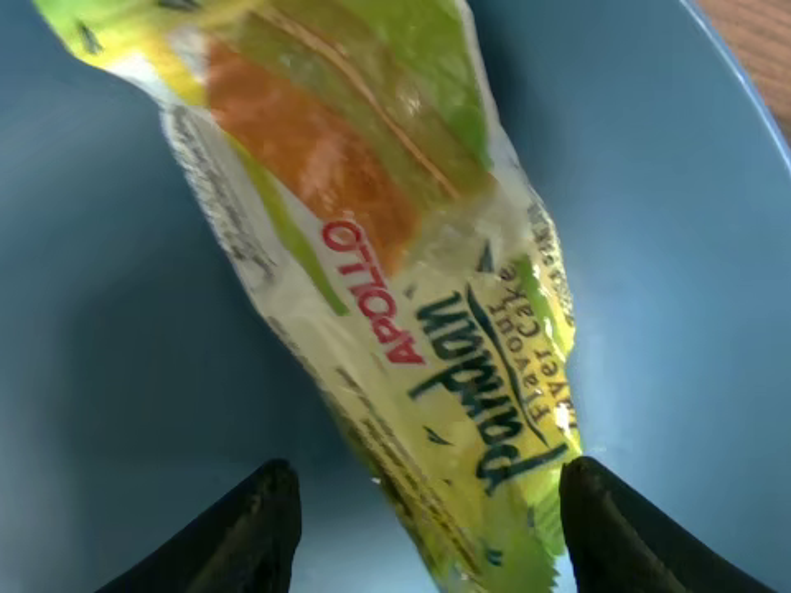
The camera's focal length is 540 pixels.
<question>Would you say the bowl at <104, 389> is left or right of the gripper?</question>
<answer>For the bowl at <104, 389>, it's left.</answer>
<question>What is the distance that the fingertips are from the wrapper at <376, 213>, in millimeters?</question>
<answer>It's 49 mm.</answer>
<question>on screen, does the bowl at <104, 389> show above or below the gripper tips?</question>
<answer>The bowl at <104, 389> appears above the gripper tips in the frame.</answer>
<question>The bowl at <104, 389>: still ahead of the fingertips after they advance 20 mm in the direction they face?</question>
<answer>nope</answer>
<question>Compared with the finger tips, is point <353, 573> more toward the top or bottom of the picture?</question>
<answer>Point <353, 573> is closer to the bottom edge than the finger tips.</answer>
